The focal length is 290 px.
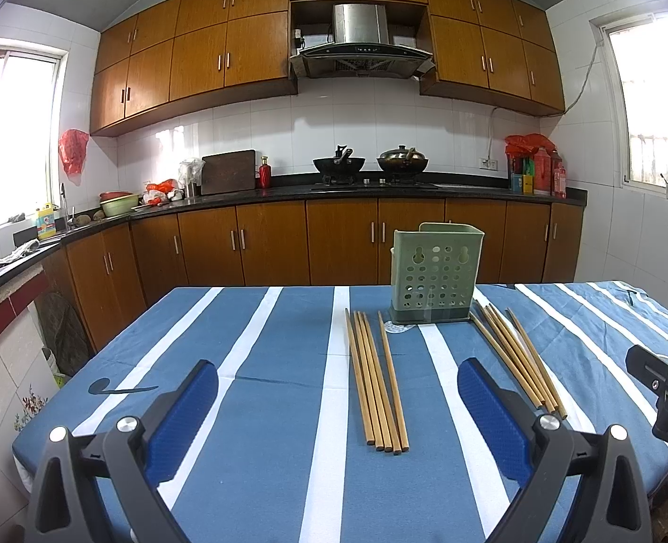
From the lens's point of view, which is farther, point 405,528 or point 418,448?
point 418,448

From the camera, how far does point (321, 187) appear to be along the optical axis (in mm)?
1666

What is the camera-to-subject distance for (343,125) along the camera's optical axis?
1.878 metres

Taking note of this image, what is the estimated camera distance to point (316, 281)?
5.356 ft

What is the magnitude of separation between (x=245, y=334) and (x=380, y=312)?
0.701 ft

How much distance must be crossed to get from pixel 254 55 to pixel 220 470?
1961 mm

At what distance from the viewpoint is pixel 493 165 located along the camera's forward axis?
1.941 metres

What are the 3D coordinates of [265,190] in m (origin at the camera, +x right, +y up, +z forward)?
(-0.426, 0.503, 1.729)

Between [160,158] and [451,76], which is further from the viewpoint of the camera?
[160,158]

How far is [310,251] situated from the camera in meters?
1.576

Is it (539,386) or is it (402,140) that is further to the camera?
(402,140)

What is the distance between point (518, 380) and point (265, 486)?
29.3cm

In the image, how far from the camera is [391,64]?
1523 mm

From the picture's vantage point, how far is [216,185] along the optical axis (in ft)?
6.334

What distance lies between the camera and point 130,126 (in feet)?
5.411

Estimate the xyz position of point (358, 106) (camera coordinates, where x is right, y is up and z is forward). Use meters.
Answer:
(0.170, 1.179, 1.835)

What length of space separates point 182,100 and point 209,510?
2.091 metres

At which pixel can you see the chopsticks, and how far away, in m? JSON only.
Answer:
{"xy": [376, 381], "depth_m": 0.301}
